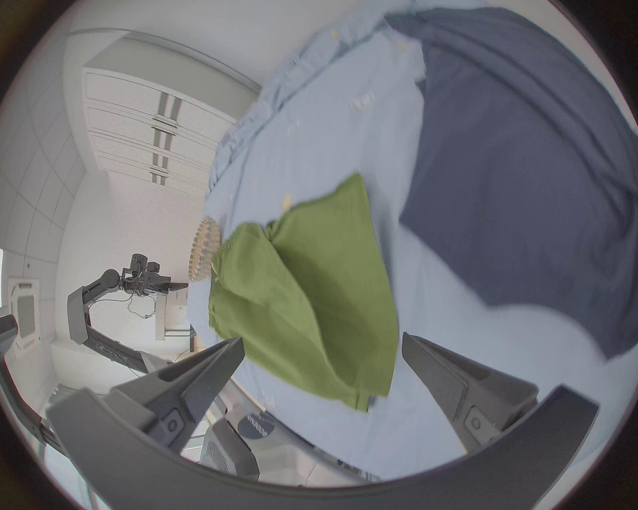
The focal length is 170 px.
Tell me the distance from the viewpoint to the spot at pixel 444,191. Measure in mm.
approximately 135 mm
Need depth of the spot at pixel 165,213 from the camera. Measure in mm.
approximately 2132 mm
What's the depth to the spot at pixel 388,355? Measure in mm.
approximately 145 mm
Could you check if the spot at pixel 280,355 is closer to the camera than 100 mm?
no
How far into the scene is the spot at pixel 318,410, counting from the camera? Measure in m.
approximately 0.194 m
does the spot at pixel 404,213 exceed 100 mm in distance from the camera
yes
